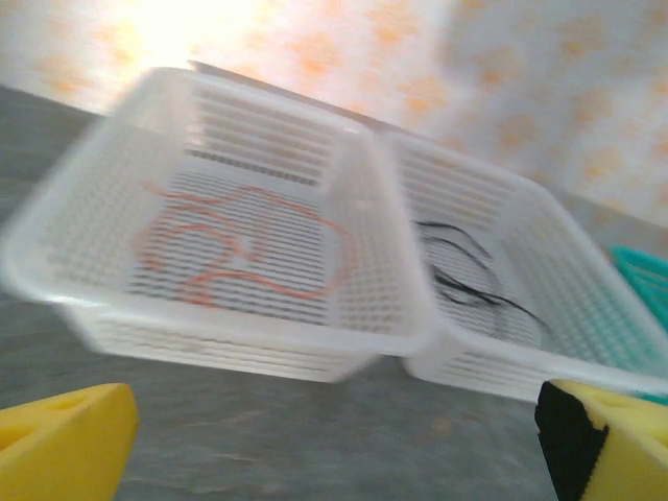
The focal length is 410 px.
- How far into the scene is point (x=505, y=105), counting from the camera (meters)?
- ~0.531 m
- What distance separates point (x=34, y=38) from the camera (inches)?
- ~18.5 in
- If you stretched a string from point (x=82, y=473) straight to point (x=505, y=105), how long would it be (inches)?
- ~22.8 in
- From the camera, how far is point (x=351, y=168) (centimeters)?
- ~49.6 cm
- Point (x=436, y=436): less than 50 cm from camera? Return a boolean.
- true
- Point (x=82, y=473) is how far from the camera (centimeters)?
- ~7.7 cm
